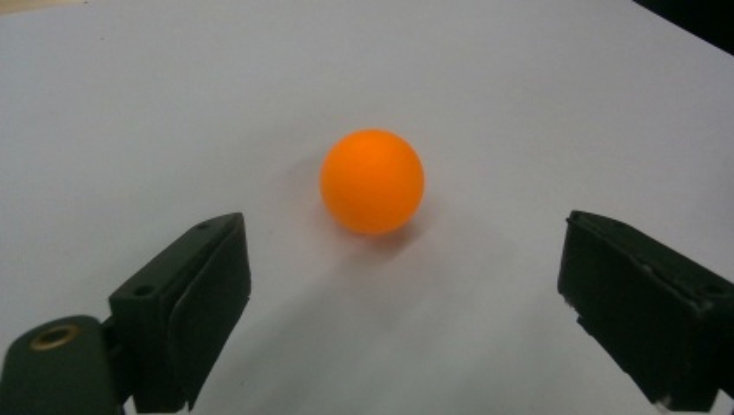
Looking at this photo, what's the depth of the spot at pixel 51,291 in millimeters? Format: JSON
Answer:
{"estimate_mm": 124}
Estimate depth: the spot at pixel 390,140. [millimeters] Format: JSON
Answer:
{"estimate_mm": 134}
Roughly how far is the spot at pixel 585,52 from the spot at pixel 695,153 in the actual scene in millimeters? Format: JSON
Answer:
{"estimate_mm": 101}
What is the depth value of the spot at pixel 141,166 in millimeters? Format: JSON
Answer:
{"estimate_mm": 157}
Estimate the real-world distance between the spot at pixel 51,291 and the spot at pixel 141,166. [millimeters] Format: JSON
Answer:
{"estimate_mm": 57}
